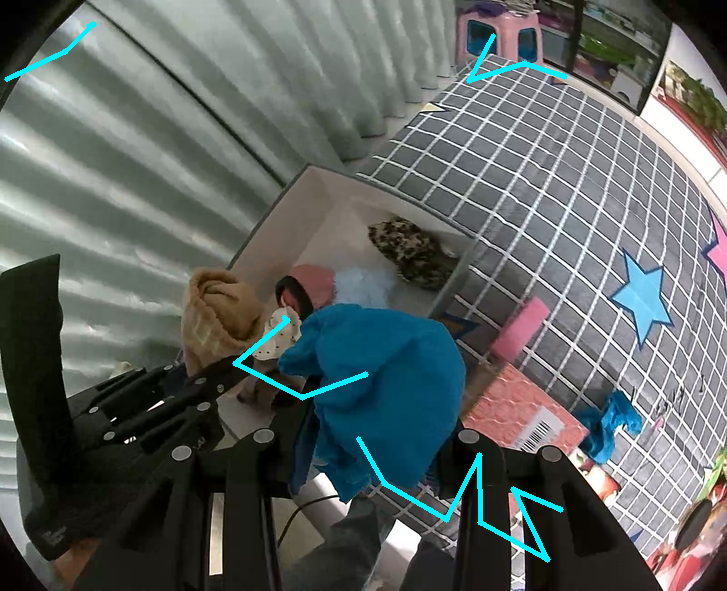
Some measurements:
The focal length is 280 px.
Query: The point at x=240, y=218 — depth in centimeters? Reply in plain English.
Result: The point at x=240, y=218 has a depth from the camera of 78.2 centimeters.
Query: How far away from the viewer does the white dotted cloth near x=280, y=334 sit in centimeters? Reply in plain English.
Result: Seen from the camera, the white dotted cloth near x=280, y=334 lies at a depth of 28.0 centimeters.
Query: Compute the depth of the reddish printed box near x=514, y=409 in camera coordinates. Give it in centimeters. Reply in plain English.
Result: From the lens, the reddish printed box near x=514, y=409 is about 13.6 centimeters away.
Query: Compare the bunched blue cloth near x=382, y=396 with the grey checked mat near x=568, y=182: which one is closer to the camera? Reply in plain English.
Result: Of the bunched blue cloth near x=382, y=396 and the grey checked mat near x=568, y=182, the one in front from the camera's view is the bunched blue cloth.
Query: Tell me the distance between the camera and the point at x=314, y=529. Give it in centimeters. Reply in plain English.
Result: The range from the camera to the point at x=314, y=529 is 67.2 centimeters.
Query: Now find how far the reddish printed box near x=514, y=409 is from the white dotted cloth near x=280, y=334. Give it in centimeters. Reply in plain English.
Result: distance from the white dotted cloth near x=280, y=334 to the reddish printed box near x=514, y=409 is roughly 22.7 centimeters
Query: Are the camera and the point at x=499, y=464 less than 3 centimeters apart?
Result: Nope.
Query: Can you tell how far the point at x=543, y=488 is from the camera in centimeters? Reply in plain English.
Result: Relative to the camera, the point at x=543, y=488 sits at a depth of 5.3 centimeters.
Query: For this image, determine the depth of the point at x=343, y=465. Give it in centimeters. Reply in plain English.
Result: Measured from the camera, the point at x=343, y=465 is 9.3 centimeters away.
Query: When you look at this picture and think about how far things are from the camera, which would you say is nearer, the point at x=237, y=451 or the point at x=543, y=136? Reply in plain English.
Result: Of the point at x=237, y=451 and the point at x=543, y=136, the one in front from the camera's view is the point at x=237, y=451.
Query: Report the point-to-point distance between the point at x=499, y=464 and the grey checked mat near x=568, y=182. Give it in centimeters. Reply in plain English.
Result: As the crow flies, the point at x=499, y=464 to the grey checked mat near x=568, y=182 is 38.8 centimeters.
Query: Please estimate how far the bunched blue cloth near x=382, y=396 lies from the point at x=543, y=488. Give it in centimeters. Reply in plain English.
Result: From the bunched blue cloth near x=382, y=396 to the point at x=543, y=488 it is 5.6 centimeters.
